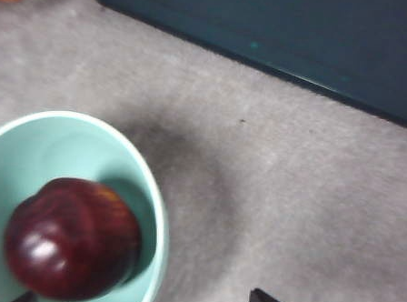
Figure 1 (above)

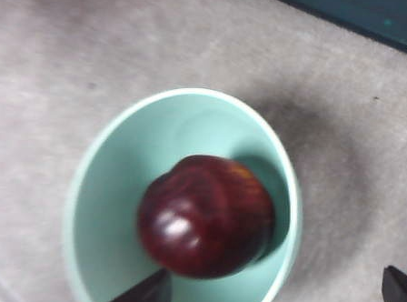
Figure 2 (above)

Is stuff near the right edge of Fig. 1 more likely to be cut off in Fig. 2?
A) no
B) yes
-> B) yes
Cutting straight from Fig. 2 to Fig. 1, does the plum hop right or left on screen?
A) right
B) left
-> B) left
